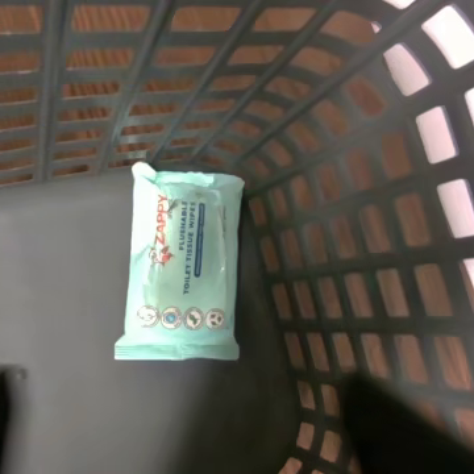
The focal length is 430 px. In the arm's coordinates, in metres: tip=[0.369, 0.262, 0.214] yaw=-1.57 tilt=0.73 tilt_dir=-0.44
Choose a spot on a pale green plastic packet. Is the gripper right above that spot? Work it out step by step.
Pale green plastic packet: at (187, 203)
Going straight down, the gripper lands at: (62, 342)
Offset right in the picture ≈ 0.074 m
Offset up in the picture ≈ 0.093 m
Picture right, in the arm's axes = (cos(yaw), sin(yaw)) = (cos(-1.57), sin(-1.57)) = (0.001, -1.000)
Picture up, in the arm's axes = (-sin(yaw), cos(yaw)) = (1.000, 0.001)
Move = offset right × picture right + offset up × picture up = 0.074 × (0.001, -1.000) + 0.093 × (1.000, 0.001) = (0.093, -0.074) m
Goal = tip + move = (0.369, 0.262) + (0.093, -0.074) = (0.462, 0.188) m
Distance to move = √(0.093² + (-0.074)²) = 0.119 m
Lined up (within 0.02 m)? 0.119 ≥ 0.02, so no
